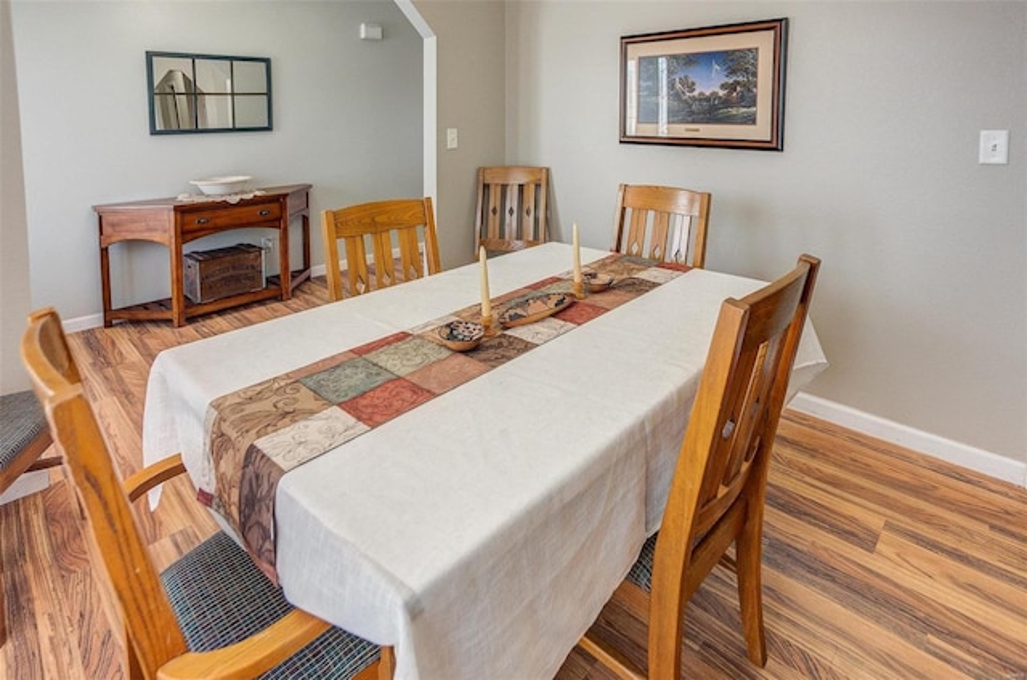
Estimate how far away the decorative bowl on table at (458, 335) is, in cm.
154.1
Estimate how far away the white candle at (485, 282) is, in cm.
162.3
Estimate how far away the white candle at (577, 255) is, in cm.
192.1
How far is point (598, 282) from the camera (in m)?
2.00
